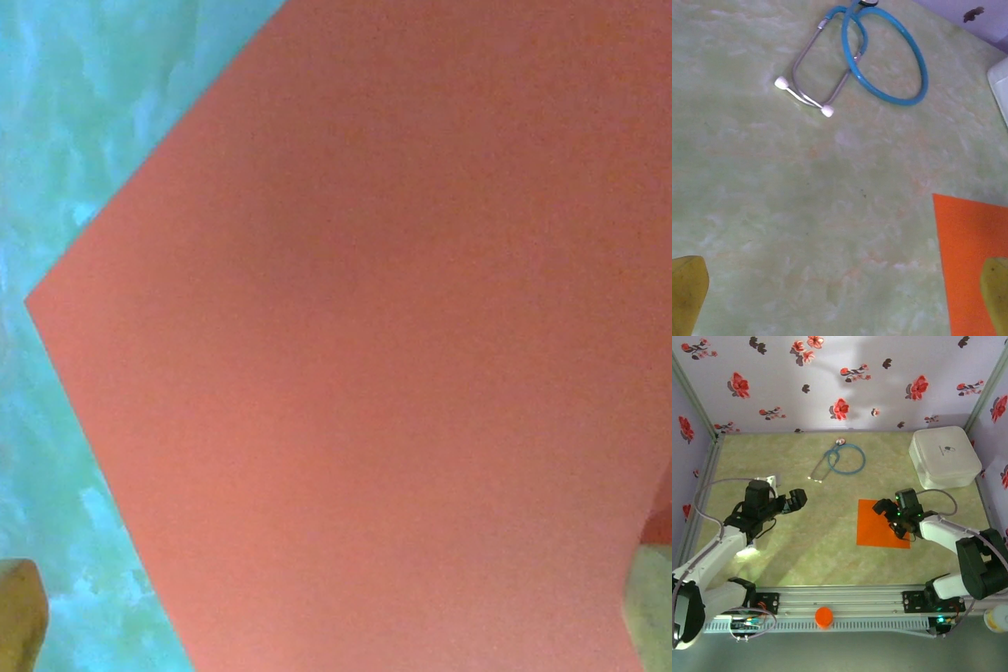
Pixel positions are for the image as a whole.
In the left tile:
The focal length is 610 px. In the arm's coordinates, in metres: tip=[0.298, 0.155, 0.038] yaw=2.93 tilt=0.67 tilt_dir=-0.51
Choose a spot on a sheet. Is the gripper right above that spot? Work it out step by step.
Sheet: at (413, 361)
Where the gripper would land: (422, 509)
Gap right in the picture ≈ -0.001 m
Gap up in the picture ≈ 0.029 m
Picture right, in the arm's axes = (cos(yaw), sin(yaw)) = (cos(2.93), sin(2.93)) = (-0.978, 0.210)
Picture up, in the arm's axes = (-sin(yaw), cos(yaw)) = (-0.210, -0.978)
Move = gap right * picture right + gap up * picture up = -0.001 * (-0.978, 0.210) + 0.029 * (-0.210, -0.978) = (-0.005, -0.029) m
Target = tip + move = (0.298, 0.155) + (-0.005, -0.029) = (0.293, 0.126) m
Distance to move = sqrt((-0.005)^2 + (-0.029)^2) = 0.029 m
Lined up (within 0.02 m)? 0.029 >= 0.02, so no
